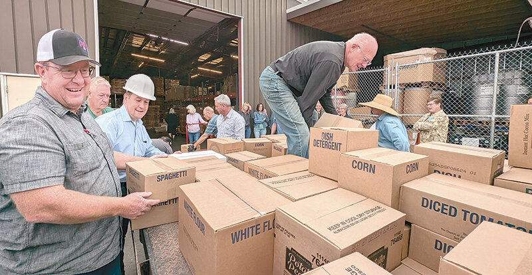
[request] Which measures more along its longest side: the straw sun hat at (382, 104) or the eyeglasses at (74, 72)? Answer in JSON.
[reply] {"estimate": "straw sun hat"}
[request] What distance separates the cardboard box at (463, 161) from the camera? Report lengths in centimetres. Answer in JSON.
[reply] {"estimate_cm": 114.8}
[request] How do the straw sun hat at (382, 104) and the gray baseball cap compare, which is closer to the camera? Answer in JSON.
[reply] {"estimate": "gray baseball cap"}
[request] For this image, determine the depth of the eyeglasses at (74, 72). Report lengths in centimetres. Answer in JSON.
[reply] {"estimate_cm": 103.6}
